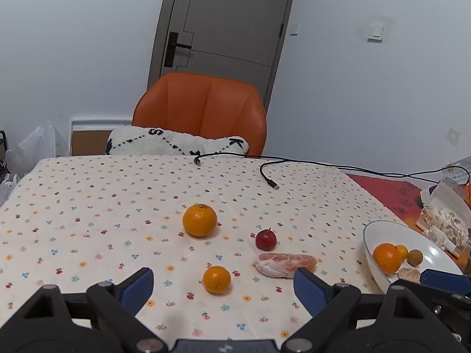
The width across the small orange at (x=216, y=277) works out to 0.026 meters.
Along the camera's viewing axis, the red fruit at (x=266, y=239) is 0.291 meters out.
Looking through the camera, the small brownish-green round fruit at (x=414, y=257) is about 0.304 meters away.
